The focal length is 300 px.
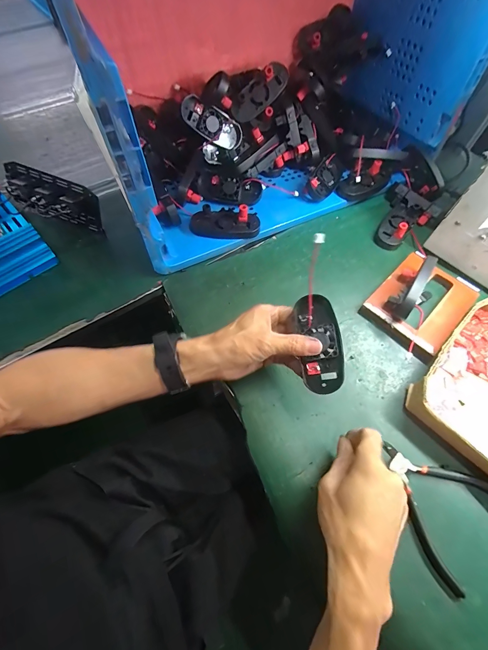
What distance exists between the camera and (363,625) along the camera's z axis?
0.237 meters

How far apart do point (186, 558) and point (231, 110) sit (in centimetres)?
71.1

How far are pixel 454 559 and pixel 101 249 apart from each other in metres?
0.655

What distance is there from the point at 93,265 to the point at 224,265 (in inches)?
8.82

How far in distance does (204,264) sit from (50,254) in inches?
10.07

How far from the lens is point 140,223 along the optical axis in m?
0.404

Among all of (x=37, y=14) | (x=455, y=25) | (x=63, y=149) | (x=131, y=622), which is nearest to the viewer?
(x=131, y=622)

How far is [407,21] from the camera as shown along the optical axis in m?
0.503

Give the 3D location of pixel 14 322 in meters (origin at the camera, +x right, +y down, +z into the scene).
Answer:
(-0.364, -0.005, 0.480)

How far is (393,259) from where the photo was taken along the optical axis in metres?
0.519

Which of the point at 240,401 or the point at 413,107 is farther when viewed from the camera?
the point at 413,107

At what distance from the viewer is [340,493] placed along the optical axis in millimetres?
284

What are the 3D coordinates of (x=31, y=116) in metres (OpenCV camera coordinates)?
(-0.514, -0.504, 0.732)

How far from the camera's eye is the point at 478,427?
38.9 cm

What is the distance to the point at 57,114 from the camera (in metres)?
0.760

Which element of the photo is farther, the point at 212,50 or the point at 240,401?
the point at 212,50

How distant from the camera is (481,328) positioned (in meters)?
0.445

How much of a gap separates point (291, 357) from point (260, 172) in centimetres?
38.1

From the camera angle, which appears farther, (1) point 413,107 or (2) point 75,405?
(1) point 413,107

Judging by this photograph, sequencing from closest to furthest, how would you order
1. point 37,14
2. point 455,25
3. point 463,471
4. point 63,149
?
point 463,471 → point 455,25 → point 63,149 → point 37,14

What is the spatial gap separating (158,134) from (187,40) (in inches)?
5.84

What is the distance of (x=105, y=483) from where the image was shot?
42.5 centimetres

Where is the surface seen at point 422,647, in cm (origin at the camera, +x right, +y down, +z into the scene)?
(17.3, 31.3, 29.3)
